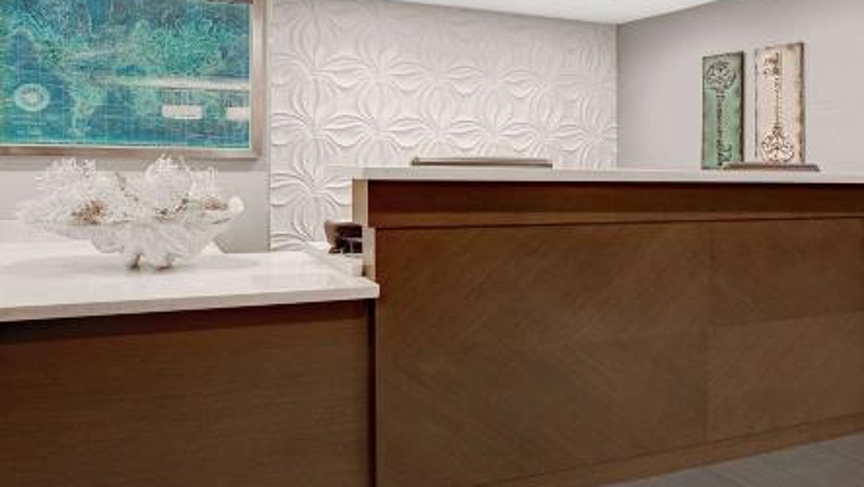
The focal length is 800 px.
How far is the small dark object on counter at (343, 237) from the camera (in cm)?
255.5
